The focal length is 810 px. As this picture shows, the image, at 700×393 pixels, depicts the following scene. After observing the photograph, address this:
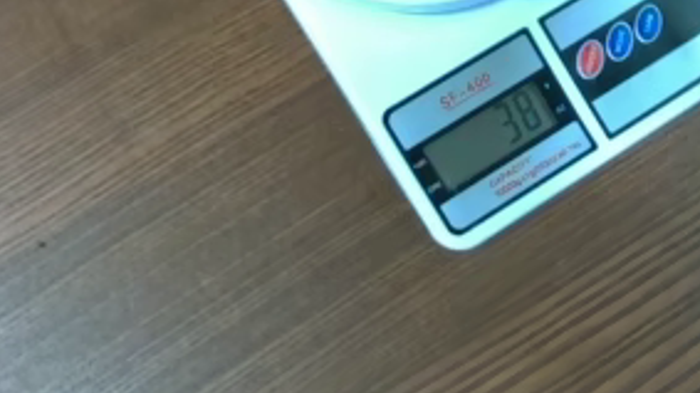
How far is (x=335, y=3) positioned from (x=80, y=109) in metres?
0.111

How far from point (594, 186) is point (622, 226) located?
0.020 m

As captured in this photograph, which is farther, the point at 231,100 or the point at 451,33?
the point at 231,100

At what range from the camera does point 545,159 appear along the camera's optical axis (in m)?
0.307

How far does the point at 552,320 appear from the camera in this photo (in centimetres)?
31.9

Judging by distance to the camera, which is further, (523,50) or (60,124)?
(60,124)

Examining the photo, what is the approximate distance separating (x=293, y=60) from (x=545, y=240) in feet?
0.416

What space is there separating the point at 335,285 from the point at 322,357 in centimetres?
2.8

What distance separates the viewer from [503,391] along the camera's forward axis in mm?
317

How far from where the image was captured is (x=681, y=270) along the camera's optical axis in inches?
12.58

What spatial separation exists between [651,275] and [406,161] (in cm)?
11.3

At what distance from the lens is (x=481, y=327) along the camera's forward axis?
1.049 feet

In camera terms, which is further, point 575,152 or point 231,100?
point 231,100

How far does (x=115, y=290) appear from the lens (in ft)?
1.067

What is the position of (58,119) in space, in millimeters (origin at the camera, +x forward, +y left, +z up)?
(333, 114, 31)

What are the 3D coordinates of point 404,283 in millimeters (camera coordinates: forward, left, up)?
(322, -23, -34)

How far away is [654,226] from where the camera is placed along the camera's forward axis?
12.66 inches

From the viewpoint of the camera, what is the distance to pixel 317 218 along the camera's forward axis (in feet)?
1.070

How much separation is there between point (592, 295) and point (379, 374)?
0.300ft

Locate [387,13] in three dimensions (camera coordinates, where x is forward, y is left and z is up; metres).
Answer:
(0.308, -0.015, 0.071)

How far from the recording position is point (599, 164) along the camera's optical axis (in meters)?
0.309
